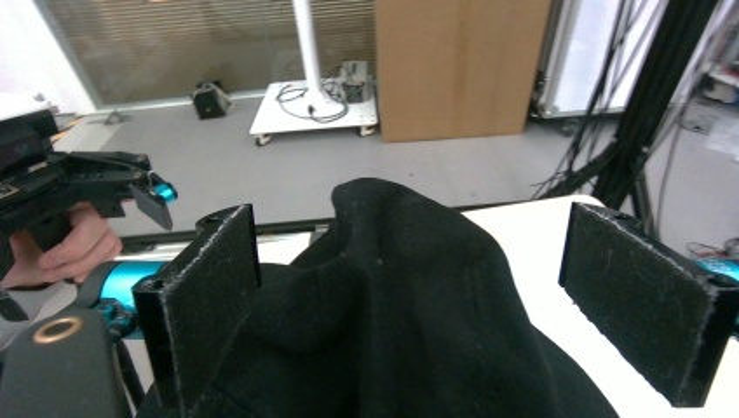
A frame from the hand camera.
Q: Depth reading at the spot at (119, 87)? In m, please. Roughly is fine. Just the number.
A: 2.5
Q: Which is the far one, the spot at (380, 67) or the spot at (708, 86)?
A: spot at (708, 86)
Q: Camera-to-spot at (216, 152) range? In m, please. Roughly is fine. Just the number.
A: 2.0
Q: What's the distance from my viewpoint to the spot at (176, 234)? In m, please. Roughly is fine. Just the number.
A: 1.5
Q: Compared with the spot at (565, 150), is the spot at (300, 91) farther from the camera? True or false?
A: True.
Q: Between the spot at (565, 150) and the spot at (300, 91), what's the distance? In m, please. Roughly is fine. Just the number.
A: 1.6
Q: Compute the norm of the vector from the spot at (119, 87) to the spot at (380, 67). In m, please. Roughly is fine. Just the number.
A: 1.8
